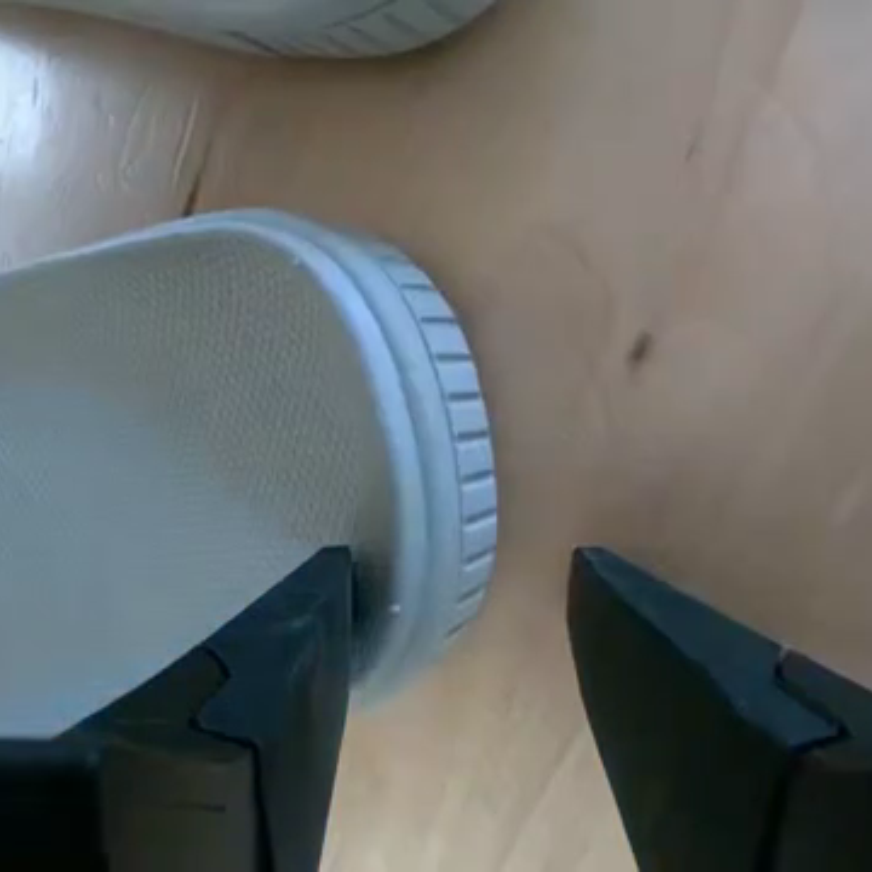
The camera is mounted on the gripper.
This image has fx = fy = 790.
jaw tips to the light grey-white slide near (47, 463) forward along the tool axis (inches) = 1.4
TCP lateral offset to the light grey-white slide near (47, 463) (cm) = left by 6.9
